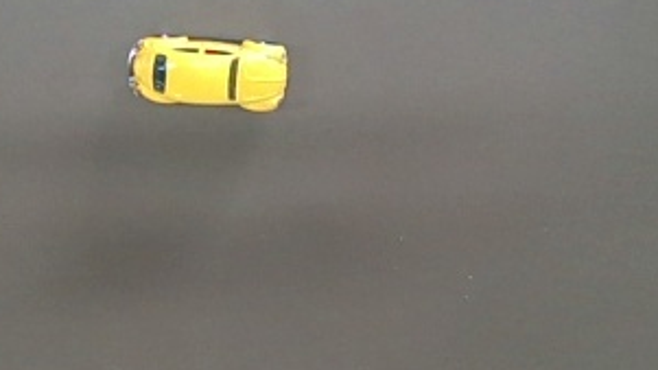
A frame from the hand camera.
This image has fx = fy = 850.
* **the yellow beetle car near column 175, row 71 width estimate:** 0.045 m
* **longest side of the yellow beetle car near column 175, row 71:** 0.109 m
